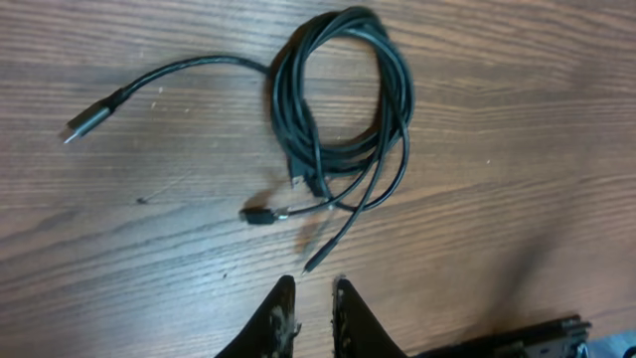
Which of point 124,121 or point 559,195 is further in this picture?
point 559,195

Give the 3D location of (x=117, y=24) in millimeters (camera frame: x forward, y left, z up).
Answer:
(189, 119, 92)

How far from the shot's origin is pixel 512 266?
1.210ft

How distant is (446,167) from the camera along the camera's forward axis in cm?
29.5

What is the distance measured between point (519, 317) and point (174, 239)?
1.371ft

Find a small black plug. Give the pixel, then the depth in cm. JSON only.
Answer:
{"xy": [257, 214], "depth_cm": 23.9}

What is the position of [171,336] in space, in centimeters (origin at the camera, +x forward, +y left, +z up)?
(26.5, 12.2, -13.0)

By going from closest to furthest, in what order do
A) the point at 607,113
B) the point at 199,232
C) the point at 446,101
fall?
the point at 199,232 → the point at 446,101 → the point at 607,113

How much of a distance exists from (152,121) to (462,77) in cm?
24.2

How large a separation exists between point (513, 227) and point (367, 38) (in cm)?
26.4

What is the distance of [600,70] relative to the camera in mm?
314

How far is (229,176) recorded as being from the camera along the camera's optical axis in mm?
238

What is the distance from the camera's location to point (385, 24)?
0.236 metres

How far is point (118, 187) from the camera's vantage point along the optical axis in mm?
217

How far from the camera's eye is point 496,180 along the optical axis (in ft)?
1.045

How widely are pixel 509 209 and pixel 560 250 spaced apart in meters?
0.118

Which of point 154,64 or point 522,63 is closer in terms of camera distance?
point 154,64

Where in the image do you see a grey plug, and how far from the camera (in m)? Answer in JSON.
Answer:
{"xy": [89, 119], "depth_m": 0.179}

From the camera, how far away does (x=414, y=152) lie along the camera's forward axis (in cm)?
28.0
